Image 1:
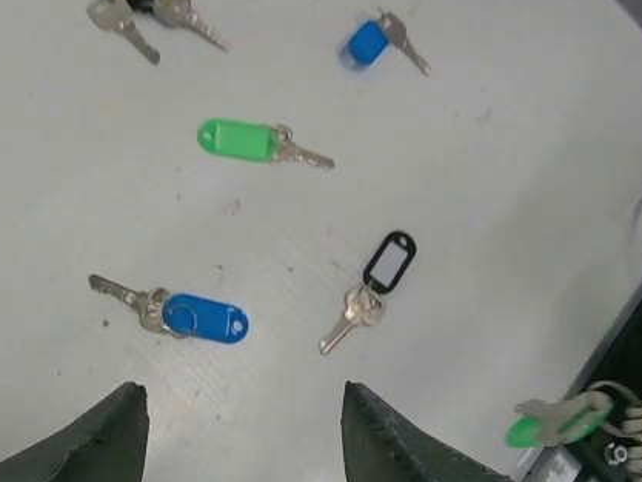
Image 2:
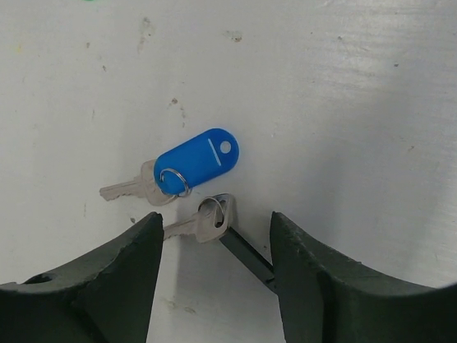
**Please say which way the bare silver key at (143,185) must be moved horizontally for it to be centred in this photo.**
right

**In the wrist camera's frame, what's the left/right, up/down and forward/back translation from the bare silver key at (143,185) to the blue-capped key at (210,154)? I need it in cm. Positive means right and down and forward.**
[3.8, -1.5, -2.2]

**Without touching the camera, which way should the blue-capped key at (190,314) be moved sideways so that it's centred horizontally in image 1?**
right

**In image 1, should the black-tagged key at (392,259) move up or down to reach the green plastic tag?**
up

